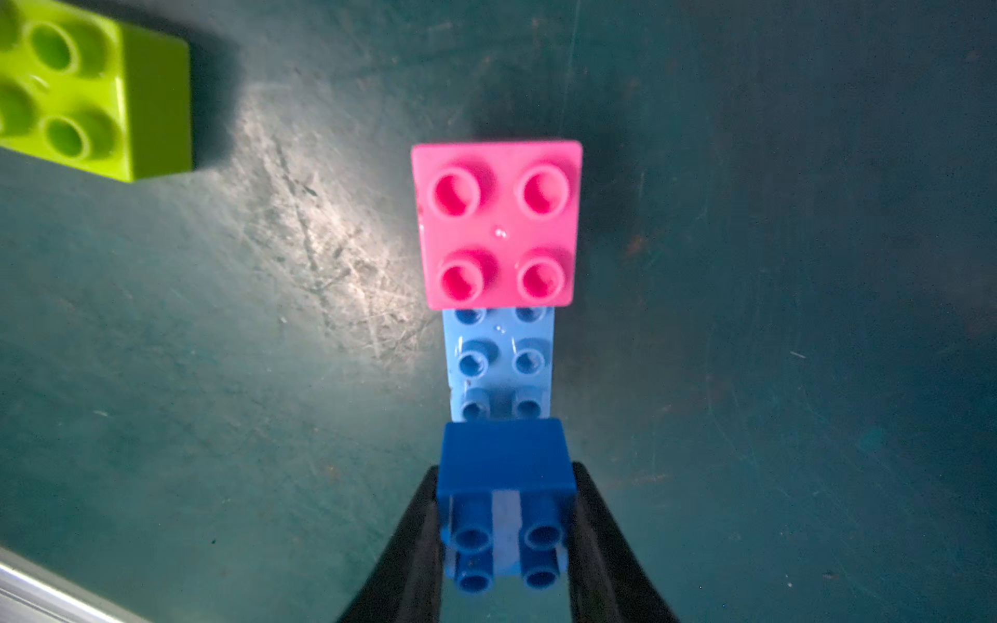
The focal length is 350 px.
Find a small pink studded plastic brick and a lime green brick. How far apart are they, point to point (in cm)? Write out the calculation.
Small pink studded plastic brick: at (496, 193), depth ≈ 6.6 cm
Lime green brick: at (95, 76), depth ≈ 7.4 cm
Offset across the image ≈ 8.9 cm
Depth offset = 7.4 − 6.6 = 0.8 cm
Total distance = √(offset across the image² + depth offset²) = √(8.9² + 0.8²) = 8.9 cm
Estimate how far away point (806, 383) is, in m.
0.139
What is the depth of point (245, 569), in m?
0.164
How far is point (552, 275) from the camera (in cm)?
7.3
